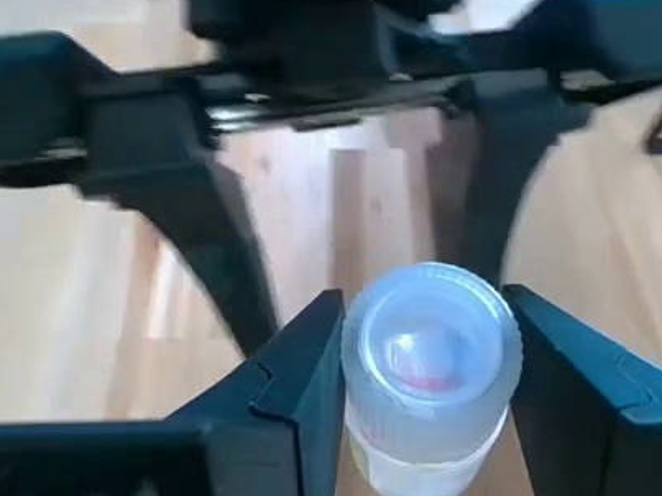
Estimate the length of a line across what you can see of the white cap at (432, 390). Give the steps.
True size ≈ 3.4 cm
Edge pixels: (432, 263), (432, 462)
Size in the image = 462 - 263 = 199 px
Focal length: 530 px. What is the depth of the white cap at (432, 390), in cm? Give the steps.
Distance = focal length × true size / size in the image = 530 × 3.4 / 199 = 9.1 cm
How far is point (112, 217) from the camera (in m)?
0.283
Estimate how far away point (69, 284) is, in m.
0.261
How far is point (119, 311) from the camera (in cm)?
25.5
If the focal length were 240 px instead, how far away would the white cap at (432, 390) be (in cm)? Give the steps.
Distance = focal length × true size / size in the image = 240 × 3.4 / 199 = 4.1 cm
